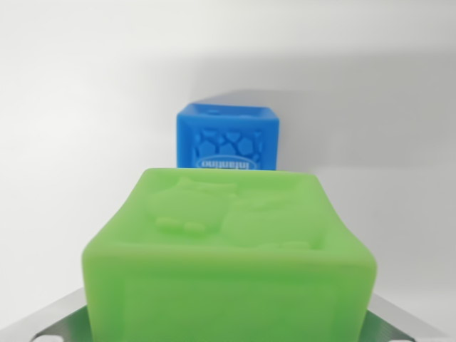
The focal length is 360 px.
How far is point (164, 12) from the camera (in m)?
0.22
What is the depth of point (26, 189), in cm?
25.4
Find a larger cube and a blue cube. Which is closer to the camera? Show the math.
Larger cube: at (211, 256), depth ≈ 7.0 cm
Blue cube: at (219, 137), depth ≈ 19.1 cm
Compare the depths: 7.0 < 19.1
Closer to the camera: larger cube
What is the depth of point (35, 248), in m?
0.27
